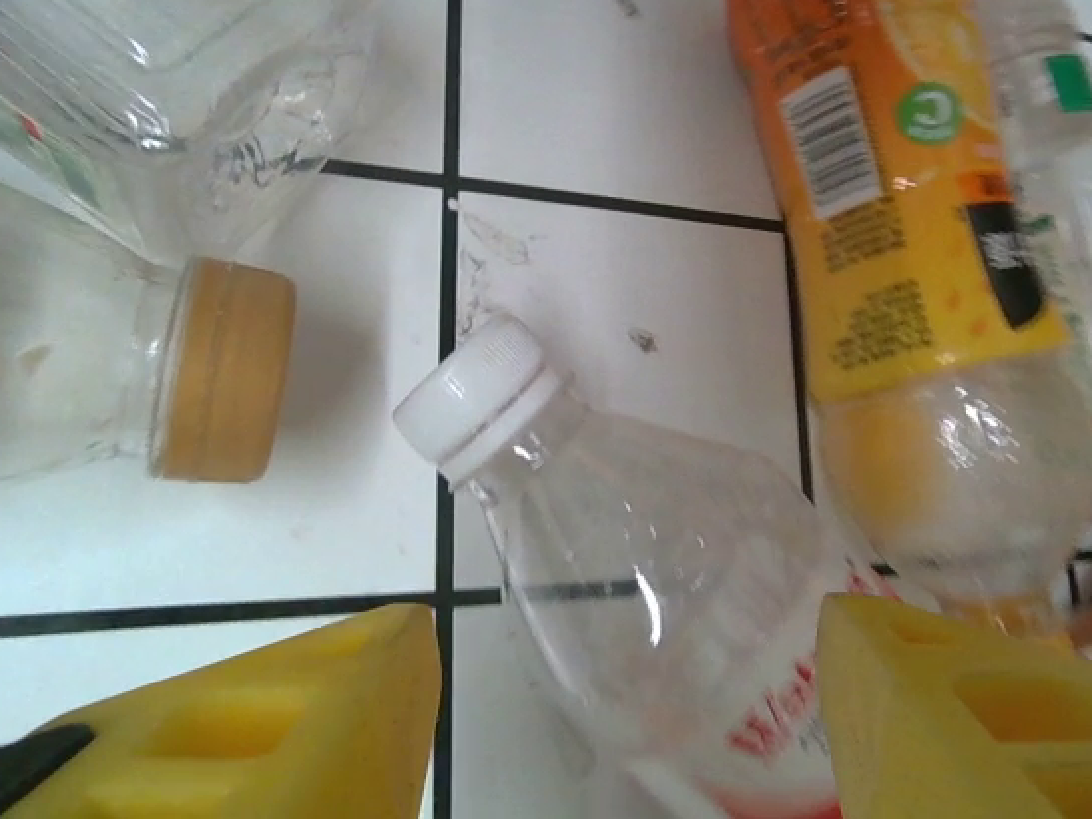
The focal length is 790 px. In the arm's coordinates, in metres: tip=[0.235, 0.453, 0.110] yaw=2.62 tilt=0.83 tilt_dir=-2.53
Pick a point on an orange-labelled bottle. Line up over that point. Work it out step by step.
Orange-labelled bottle: pixel (877, 162)
Where the gripper would land: (448, 608)
Offset right in the image ≈ 0.084 m
Offset up in the image ≈ 0.098 m
Image right, in the arm's axes = (cos(yaw), sin(yaw)) = (cos(2.62), sin(2.62)) = (-0.867, 0.498)
Image up, in the arm's axes = (-sin(yaw), cos(yaw)) = (-0.498, -0.867)
Move = offset right * image right + offset up * image up = 0.084 * (-0.867, 0.498) + 0.098 * (-0.498, -0.867) = (-0.122, -0.043) m
Target = tip + move = (0.235, 0.453) + (-0.122, -0.043) = (0.113, 0.410) m
Distance to move = sqrt((-0.122)^2 + (-0.043)^2) = 0.129 m
Lined up before moving (within 0.02 m)? 0.129 >= 0.02, so no
